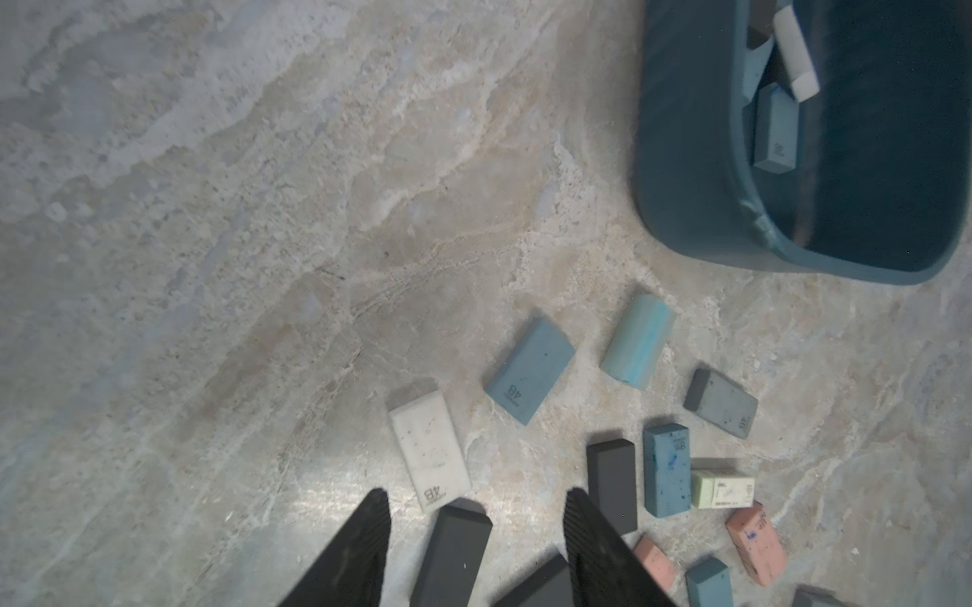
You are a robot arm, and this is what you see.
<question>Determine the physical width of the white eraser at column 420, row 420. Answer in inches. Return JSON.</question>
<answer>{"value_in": 0.9}</answer>
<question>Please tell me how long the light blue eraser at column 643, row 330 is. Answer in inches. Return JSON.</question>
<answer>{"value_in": 1.7}</answer>
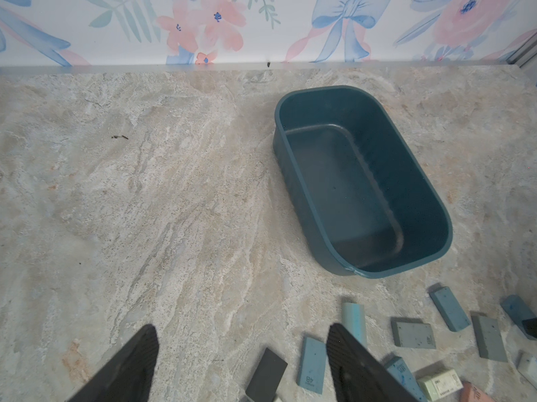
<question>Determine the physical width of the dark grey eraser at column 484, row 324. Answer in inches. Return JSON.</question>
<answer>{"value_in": 1.2}</answer>
